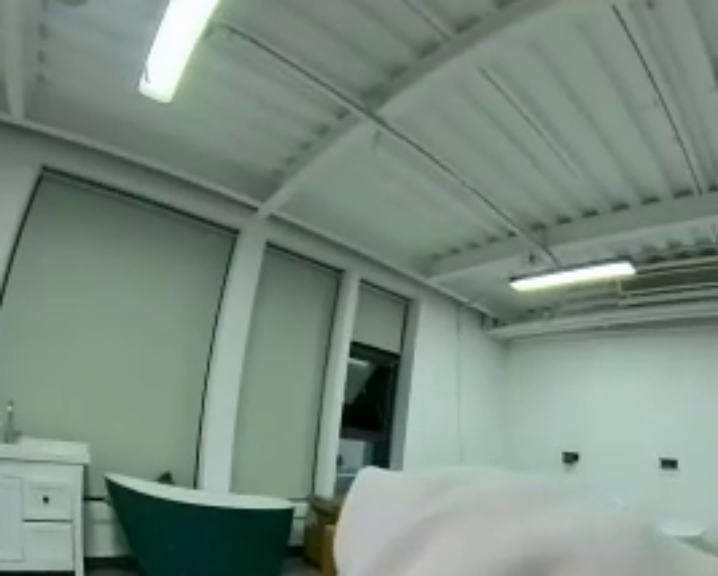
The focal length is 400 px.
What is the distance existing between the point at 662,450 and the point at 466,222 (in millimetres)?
2898

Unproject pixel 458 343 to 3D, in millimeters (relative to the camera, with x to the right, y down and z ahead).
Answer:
(1125, 611, 4658)

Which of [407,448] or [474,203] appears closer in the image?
[474,203]

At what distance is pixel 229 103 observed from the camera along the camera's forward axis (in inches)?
107.30

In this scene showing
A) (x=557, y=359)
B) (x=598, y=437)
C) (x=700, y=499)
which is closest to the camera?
(x=700, y=499)

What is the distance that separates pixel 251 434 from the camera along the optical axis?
10.957 feet

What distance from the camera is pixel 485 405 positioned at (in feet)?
15.373

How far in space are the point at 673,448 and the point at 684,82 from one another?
3.214 metres

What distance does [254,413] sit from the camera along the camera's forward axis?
3401 millimetres

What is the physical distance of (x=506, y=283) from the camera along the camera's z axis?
14.254ft

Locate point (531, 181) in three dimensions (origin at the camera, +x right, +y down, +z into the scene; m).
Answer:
(1.143, -0.801, 2.781)

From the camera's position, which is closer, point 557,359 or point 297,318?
point 297,318

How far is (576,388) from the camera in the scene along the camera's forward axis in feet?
13.114

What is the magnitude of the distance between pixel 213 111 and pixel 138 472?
2.432 m

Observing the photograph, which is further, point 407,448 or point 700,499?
point 407,448

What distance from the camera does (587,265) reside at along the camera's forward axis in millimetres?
2996

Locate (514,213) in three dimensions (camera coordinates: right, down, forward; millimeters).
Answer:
(1193, -639, 3198)

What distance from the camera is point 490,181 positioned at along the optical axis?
2.919 metres

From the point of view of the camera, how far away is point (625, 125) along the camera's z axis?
2.028 metres

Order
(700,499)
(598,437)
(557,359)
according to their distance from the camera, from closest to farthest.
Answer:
(700,499)
(598,437)
(557,359)

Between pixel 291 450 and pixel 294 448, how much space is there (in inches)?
1.35

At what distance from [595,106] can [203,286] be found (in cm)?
296.7

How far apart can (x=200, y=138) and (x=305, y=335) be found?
1.764 m
